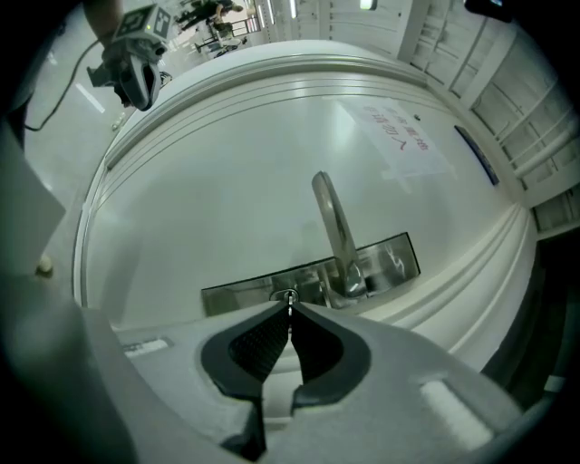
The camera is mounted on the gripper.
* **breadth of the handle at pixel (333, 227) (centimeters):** 2.2
